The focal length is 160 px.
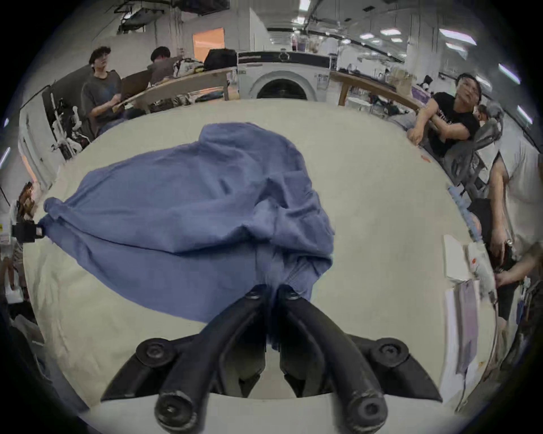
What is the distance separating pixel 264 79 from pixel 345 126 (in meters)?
0.733

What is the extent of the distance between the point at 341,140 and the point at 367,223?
26.6 cm

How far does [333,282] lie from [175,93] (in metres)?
1.415

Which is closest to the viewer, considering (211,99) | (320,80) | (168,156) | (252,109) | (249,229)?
(249,229)

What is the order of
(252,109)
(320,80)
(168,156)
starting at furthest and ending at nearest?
(320,80) → (252,109) → (168,156)

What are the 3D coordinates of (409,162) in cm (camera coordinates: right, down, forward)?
(39.7, -15.6, 33.4)

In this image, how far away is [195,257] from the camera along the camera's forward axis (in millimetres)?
163

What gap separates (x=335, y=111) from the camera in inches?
22.19

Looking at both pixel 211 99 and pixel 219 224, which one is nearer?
pixel 219 224

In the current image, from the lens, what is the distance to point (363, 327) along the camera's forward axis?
11.9cm

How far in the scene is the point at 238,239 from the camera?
0.549 feet

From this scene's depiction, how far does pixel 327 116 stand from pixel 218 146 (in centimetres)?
46.1

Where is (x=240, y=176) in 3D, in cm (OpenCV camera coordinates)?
(-4.2, -5.5, 21.1)

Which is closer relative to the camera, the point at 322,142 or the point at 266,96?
the point at 322,142

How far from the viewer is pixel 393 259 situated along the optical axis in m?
0.163

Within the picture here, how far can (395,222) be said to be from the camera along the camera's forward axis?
0.199 m

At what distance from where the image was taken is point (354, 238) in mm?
183

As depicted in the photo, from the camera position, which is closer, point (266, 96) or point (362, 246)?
point (362, 246)

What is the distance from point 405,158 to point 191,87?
1.271 metres

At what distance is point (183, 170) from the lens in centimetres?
23.1

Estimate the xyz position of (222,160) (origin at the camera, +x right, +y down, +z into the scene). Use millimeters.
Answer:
(-77, -88, 234)

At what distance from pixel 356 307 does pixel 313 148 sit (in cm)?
30.2

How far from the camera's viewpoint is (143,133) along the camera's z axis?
1.453 feet
